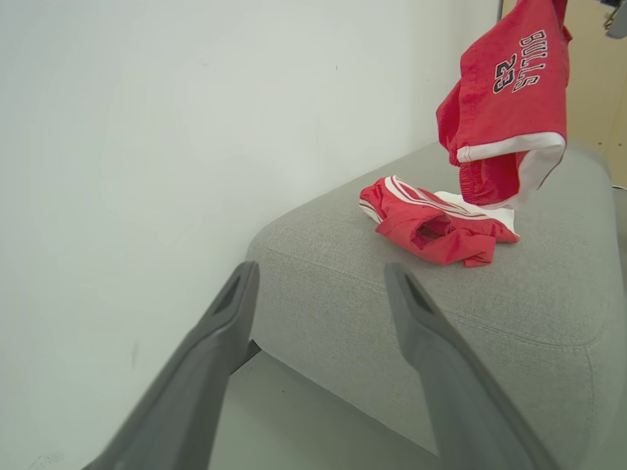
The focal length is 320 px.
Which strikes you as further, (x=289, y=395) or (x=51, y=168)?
(x=289, y=395)

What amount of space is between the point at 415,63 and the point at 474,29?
526 mm

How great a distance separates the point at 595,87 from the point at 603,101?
0.226 ft

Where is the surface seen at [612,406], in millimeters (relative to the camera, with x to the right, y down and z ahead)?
(298, 172, 296)

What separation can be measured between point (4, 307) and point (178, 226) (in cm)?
23.2

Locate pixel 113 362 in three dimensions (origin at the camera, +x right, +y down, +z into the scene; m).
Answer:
(-0.310, 0.199, 0.508)

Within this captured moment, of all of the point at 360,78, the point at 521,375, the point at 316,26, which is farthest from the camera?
the point at 360,78

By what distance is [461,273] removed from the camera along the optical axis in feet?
1.211

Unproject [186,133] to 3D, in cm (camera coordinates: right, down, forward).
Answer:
(-19.3, -15.4, 49.2)

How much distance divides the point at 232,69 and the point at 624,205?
5.426ft

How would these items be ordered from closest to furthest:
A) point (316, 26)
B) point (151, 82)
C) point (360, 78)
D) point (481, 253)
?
point (481, 253)
point (151, 82)
point (316, 26)
point (360, 78)

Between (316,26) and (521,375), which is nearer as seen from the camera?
(521,375)

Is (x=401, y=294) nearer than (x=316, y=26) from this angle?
Yes

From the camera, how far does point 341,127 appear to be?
75.0cm

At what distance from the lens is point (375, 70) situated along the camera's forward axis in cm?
77.9

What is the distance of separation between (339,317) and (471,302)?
165 mm

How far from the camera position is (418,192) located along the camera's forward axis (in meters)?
0.447

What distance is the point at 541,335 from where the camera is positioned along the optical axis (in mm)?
303

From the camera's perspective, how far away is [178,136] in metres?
0.484

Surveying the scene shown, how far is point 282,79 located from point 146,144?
0.275m

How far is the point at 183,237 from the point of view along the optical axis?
53.9 centimetres

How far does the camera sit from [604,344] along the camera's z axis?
0.297 m

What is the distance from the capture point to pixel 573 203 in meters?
0.497
